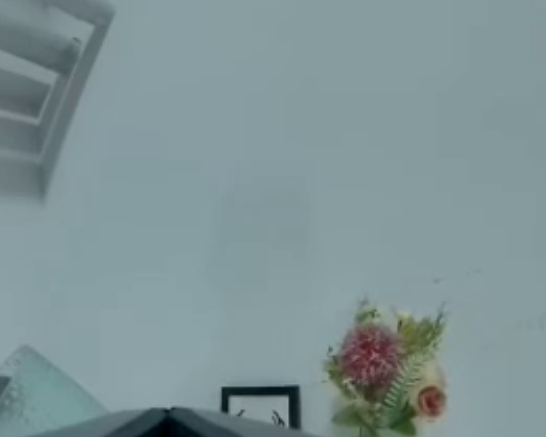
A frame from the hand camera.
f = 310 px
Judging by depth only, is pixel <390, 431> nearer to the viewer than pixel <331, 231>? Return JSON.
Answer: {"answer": true}
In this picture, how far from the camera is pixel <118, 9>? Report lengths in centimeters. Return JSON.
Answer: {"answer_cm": 69.3}
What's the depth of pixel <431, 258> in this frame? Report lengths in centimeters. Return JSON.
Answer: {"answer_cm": 40.9}
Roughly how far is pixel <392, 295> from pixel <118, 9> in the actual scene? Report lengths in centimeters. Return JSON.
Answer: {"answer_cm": 88.8}
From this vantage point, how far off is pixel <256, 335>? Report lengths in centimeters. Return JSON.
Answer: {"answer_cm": 49.6}
